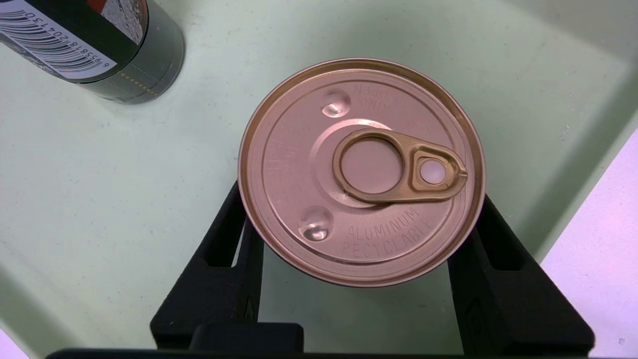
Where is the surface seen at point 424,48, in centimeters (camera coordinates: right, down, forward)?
(3.8, -4.9, 11.9)

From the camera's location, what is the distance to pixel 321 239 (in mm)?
81

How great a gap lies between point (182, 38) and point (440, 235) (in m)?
0.126

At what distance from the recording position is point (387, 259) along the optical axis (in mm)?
80

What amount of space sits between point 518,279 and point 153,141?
134 millimetres

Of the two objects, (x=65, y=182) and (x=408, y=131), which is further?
(x=65, y=182)

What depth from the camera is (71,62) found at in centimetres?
11.0

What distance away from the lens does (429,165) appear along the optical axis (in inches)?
3.28

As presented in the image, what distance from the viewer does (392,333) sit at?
0.113 meters

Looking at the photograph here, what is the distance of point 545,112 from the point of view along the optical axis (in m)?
0.110

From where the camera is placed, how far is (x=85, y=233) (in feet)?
0.438

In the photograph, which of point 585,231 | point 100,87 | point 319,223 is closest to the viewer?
point 319,223

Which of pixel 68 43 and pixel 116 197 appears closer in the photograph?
pixel 68 43

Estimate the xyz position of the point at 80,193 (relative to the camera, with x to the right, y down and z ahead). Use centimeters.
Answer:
(-10.1, 0.5, 13.5)

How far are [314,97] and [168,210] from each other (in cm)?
7.8

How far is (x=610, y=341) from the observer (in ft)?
0.327

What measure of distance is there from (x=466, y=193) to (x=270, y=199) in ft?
0.168

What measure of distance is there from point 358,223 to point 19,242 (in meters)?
0.151

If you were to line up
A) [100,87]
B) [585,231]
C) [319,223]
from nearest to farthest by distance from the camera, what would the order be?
[319,223] < [585,231] < [100,87]

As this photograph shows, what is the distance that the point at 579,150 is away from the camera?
0.106 metres

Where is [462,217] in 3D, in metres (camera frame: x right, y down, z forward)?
(0.036, 0.009, 0.083)

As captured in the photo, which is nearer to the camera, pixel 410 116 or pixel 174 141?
pixel 410 116

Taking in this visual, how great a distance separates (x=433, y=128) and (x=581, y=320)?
55 mm
